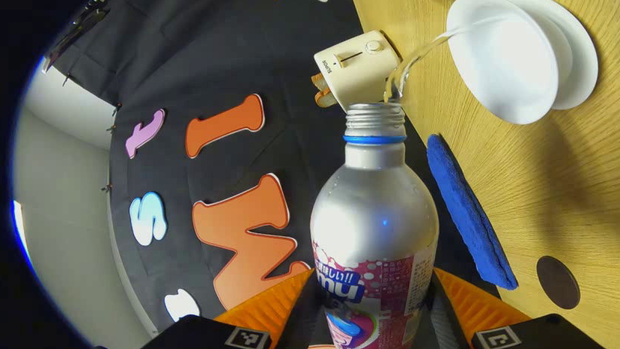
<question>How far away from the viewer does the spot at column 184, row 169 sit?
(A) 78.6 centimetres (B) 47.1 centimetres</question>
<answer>(A) 78.6 centimetres</answer>
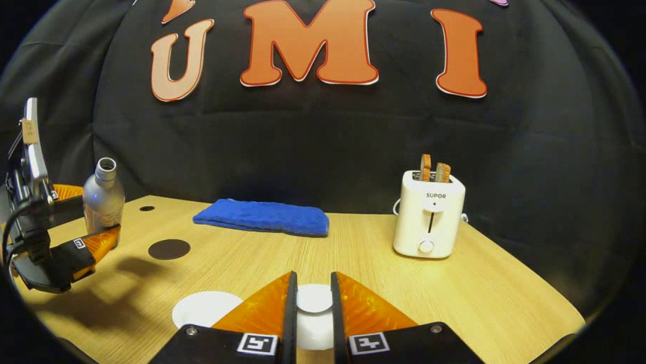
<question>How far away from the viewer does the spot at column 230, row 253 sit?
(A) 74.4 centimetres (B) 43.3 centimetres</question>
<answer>(B) 43.3 centimetres</answer>
